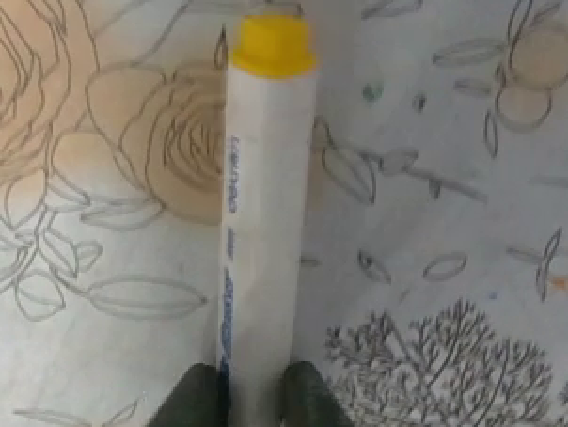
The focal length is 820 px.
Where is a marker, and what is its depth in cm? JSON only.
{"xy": [273, 59], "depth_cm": 11.0}
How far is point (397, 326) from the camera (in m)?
0.146
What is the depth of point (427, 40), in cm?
12.2
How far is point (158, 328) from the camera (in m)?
0.147
